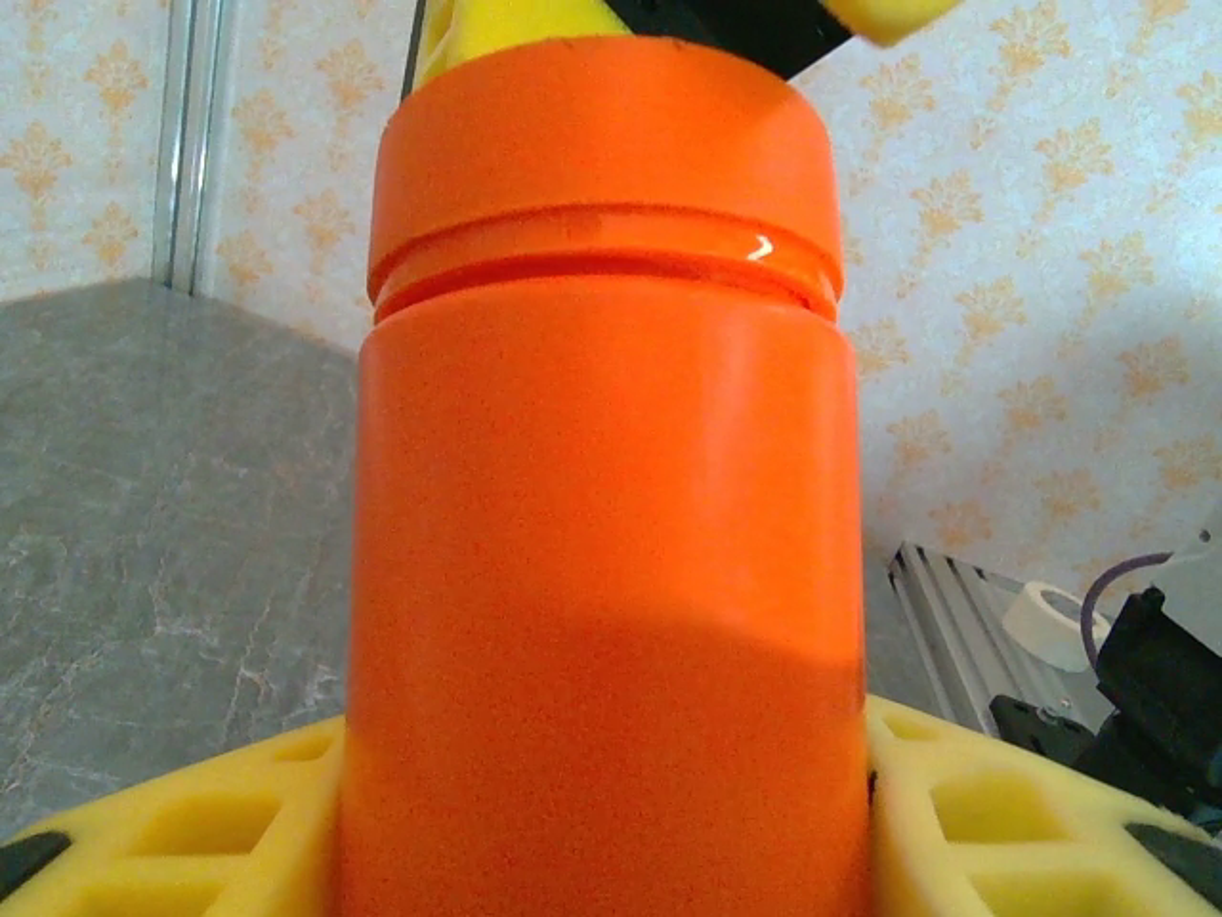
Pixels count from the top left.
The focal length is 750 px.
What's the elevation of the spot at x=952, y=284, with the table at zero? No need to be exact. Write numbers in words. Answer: two hundred twenty-six millimetres
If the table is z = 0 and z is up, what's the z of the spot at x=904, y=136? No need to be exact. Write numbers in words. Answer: three hundred fifteen millimetres
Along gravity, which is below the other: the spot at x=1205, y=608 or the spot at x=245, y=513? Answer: the spot at x=245, y=513
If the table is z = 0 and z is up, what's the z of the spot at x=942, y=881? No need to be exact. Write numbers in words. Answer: two hundred twenty millimetres
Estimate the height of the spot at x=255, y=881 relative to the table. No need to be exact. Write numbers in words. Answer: two hundred three millimetres
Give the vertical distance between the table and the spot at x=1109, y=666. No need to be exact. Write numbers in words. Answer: ninety-seven millimetres
